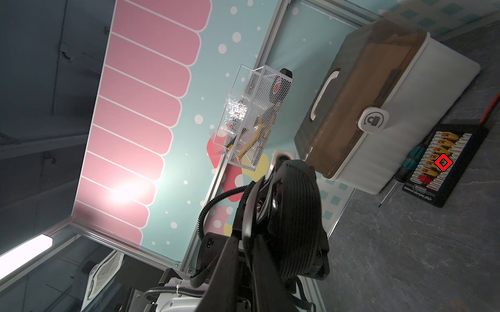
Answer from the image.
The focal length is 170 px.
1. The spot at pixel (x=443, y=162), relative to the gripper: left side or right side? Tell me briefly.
My answer: right.
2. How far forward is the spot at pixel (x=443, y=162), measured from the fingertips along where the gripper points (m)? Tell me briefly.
Something like 0.219 m.
